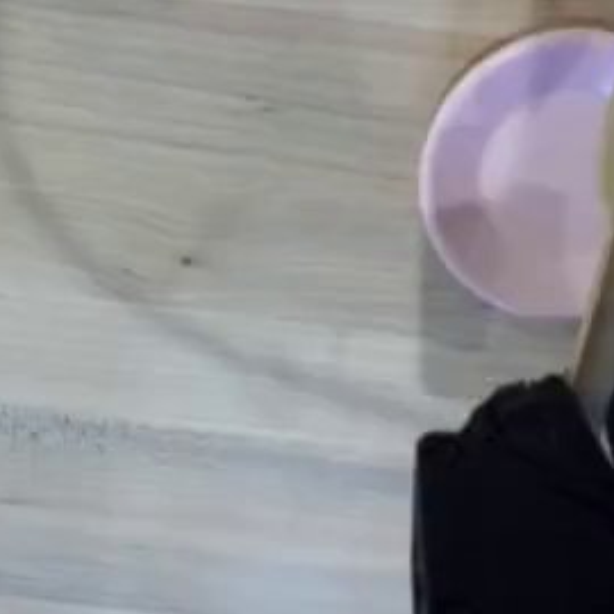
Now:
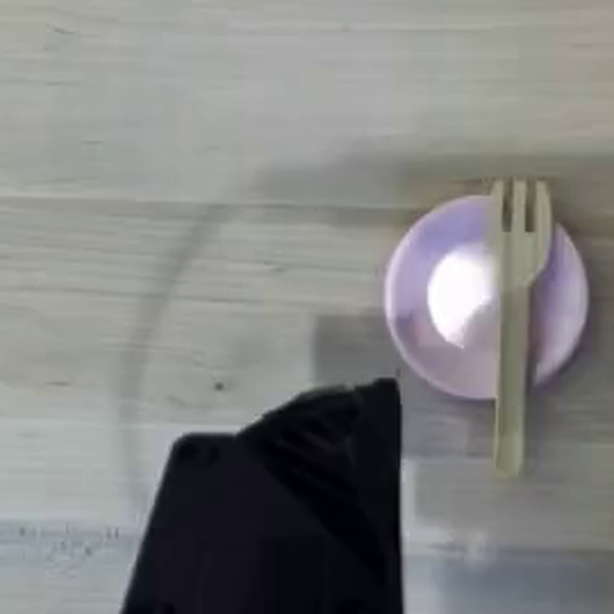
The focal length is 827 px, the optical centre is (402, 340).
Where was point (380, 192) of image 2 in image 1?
[426, 1]
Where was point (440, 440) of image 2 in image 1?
[482, 349]
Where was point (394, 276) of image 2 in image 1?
[437, 142]
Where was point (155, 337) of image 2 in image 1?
[94, 189]
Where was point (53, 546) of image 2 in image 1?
out of view
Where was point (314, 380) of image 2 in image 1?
[313, 265]
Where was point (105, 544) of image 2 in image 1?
[54, 430]
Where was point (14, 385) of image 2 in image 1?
out of view
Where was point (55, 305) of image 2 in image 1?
out of view
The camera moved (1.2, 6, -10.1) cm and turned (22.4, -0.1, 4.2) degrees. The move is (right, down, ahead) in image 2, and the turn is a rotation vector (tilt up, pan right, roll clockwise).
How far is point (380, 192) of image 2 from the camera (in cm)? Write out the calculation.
In image 1: (426, 1)
Lens distortion: small
With the camera's turn undone = (426, 1) rotated by (-22.4, 0.1, -4.2) degrees = (414, 341)
Shift in y = 341 - 192 = 149 px
Pixels from centre = 341 - 340 = 1 px
Depth = (focal length * move down - pixels from centre * move ahead) / shift = (827 * 6 - 1 * (-10.1)) / 149 = (4962 - (-10.1)) / 149 = 4972.1 / 149 = 33.4 cm
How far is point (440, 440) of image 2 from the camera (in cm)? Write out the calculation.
In image 1: (482, 349)
Lens distortion: small
With the camera's turn undone = (482, 349) rotated by (-22.4, 0.1, -4.2) degrees = (503, 684)
Shift in y = 684 - 440 = 244 px
Pixels from centre = 684 - 340 = 344 px
Depth = (focal length * move down - pixels from centre * move ahead) / shift = (827 * 6 - 344 * (-10.1)) / 244 = (4962 - (-3474.4)) / 244 = 8436.4 / 244 = 34.6 cm
